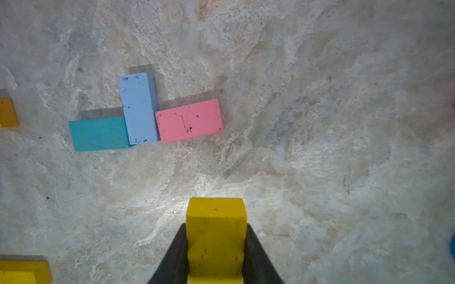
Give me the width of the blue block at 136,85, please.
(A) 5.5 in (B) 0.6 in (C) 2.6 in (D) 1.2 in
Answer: (D) 1.2 in
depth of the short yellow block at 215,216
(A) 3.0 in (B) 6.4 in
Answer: (A) 3.0 in
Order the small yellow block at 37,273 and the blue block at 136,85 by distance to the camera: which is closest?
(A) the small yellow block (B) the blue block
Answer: (B) the blue block
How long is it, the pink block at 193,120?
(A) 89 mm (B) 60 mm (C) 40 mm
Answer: (B) 60 mm
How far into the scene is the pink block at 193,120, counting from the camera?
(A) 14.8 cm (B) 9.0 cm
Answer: (A) 14.8 cm
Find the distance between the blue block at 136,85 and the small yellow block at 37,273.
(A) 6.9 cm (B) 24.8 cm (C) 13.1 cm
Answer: (B) 24.8 cm
